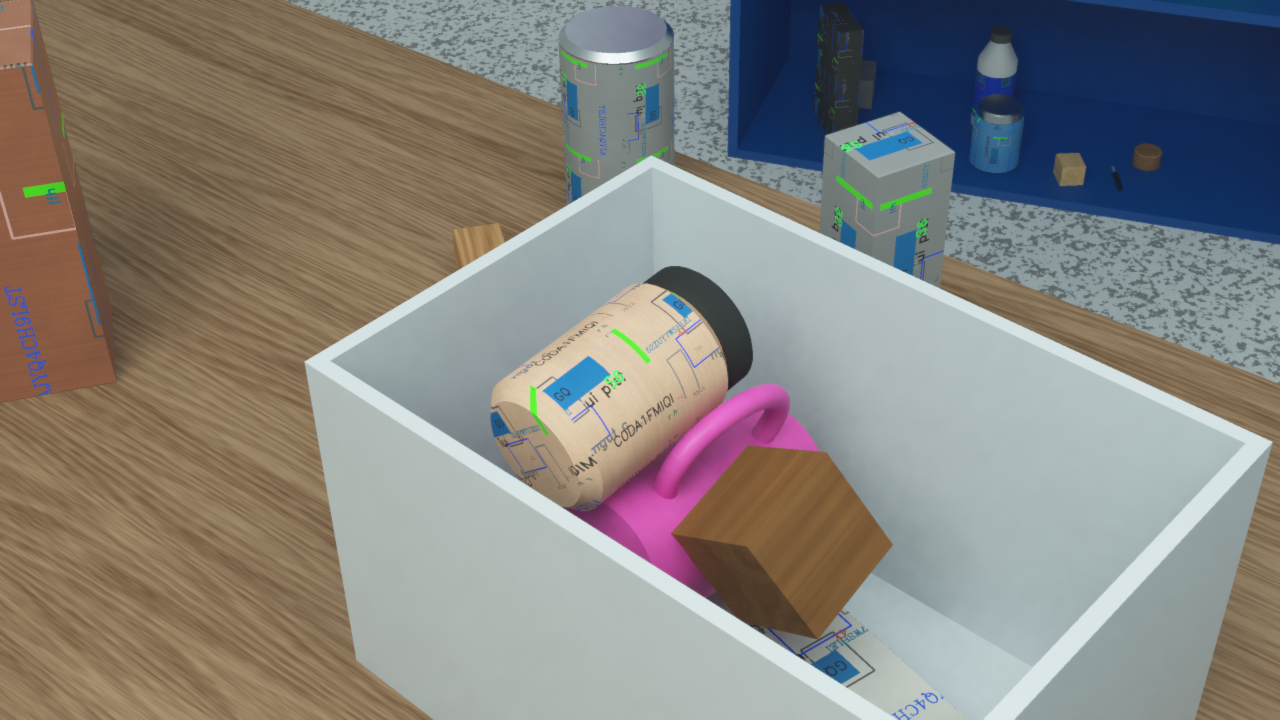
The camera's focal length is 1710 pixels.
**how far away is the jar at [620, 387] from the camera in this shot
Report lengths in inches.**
25.2 in.

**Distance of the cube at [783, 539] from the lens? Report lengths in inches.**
25.1 in.

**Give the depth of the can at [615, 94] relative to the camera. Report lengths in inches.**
38.0 in.

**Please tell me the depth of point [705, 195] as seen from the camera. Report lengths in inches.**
29.6 in.

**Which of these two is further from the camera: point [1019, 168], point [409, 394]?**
Point [1019, 168].

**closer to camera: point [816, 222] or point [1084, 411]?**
Point [1084, 411].

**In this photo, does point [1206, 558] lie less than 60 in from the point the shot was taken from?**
Yep.

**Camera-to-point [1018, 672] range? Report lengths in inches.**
29.5 in.

